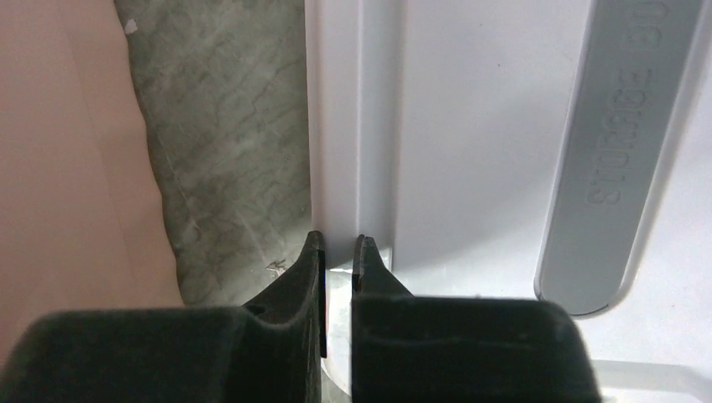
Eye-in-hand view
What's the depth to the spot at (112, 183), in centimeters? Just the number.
13.1
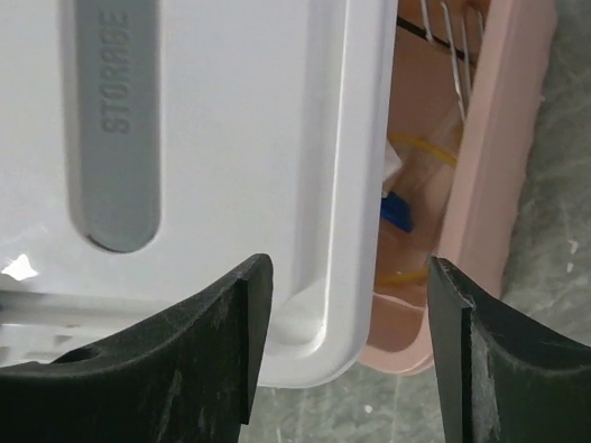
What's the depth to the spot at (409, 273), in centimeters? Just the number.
40.4
